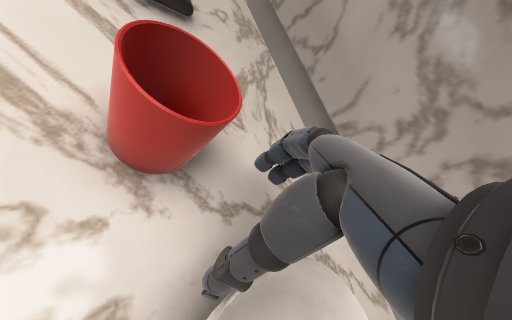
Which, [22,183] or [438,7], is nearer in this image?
[22,183]

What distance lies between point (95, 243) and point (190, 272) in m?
0.071

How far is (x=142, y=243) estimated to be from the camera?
0.468 feet

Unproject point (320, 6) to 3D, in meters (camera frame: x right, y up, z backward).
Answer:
(0.176, 0.419, -0.515)

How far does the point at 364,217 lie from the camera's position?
0.173ft

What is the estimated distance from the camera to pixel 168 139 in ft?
0.392

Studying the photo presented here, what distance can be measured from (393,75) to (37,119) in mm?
561

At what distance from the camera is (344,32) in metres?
0.479

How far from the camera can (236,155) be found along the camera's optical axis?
0.242m

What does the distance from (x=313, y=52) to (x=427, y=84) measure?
28.7cm

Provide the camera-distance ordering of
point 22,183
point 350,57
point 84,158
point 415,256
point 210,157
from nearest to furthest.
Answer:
point 415,256
point 22,183
point 84,158
point 210,157
point 350,57

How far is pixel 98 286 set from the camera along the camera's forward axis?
119mm

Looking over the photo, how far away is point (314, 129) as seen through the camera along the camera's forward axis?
0.389ft

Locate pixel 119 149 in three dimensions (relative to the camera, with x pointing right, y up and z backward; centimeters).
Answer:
(-10.3, 0.8, -14.3)

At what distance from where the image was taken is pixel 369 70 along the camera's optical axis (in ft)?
1.468

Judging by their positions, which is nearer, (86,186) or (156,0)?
(86,186)

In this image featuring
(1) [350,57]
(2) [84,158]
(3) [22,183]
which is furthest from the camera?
(1) [350,57]

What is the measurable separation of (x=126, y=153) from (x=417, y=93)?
51.6cm

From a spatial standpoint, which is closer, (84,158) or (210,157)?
(84,158)

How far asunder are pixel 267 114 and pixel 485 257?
0.314m

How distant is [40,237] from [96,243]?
0.090ft

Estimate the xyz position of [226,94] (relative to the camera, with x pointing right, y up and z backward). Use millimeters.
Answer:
(-25, 55, -158)

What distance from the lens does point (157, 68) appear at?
0.502 feet
